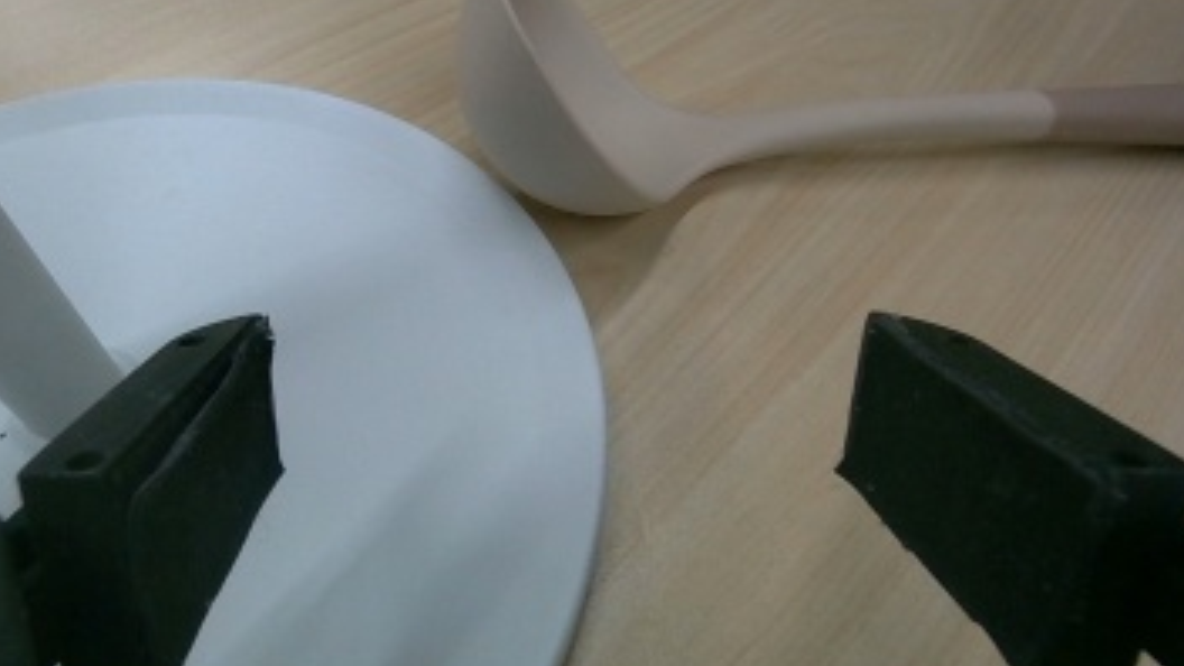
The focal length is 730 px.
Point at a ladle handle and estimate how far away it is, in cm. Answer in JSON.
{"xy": [1148, 112], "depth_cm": 20.8}
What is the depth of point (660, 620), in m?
0.128
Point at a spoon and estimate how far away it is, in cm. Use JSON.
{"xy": [593, 146], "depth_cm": 16.0}
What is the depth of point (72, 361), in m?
0.133
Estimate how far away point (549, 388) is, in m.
0.146
